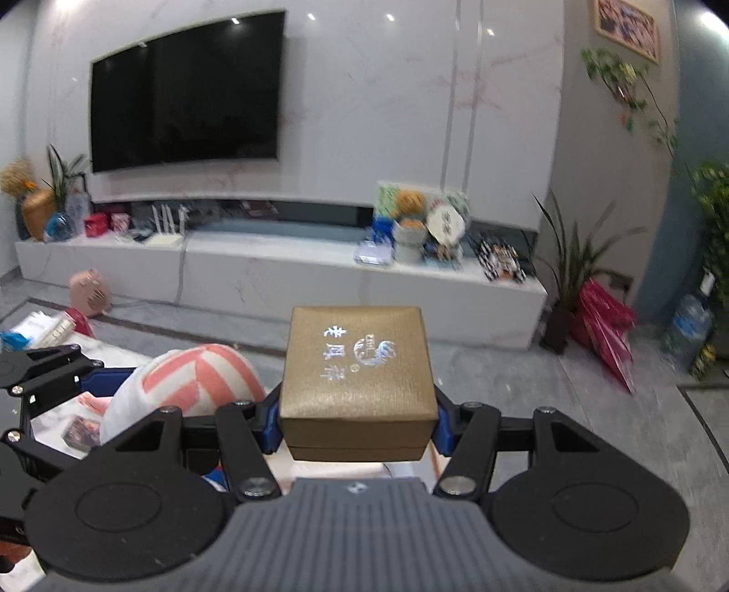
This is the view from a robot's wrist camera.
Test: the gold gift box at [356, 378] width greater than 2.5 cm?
Yep
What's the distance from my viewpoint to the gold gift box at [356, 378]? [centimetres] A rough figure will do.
11
